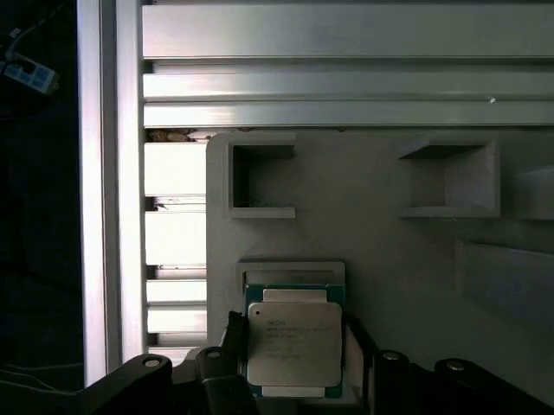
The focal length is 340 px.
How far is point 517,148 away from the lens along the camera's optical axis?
19.3 cm

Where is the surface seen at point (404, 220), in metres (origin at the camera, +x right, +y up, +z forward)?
(0.072, -0.003, 0.191)

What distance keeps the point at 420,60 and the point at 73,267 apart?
3.597 feet

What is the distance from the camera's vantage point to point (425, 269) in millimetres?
191

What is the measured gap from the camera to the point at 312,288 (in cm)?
16.2

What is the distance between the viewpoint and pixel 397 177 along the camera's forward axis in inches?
7.50

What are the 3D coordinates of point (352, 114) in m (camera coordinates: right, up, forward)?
(0.045, 0.057, 0.197)

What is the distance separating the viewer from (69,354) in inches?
40.51

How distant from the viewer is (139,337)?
0.197 metres

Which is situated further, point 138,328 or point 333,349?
point 138,328

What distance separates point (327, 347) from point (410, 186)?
9.9cm

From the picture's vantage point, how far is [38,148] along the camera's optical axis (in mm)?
1003

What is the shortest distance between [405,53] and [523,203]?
10.7 centimetres

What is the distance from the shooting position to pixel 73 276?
101.6 cm

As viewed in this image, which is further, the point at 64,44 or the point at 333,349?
the point at 64,44

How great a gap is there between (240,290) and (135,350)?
7.5cm

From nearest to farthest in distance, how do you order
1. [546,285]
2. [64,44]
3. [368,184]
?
[546,285]
[368,184]
[64,44]

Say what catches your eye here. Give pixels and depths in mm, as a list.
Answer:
- grey tray (407, 277): 191 mm
- cpu (293, 333): 154 mm
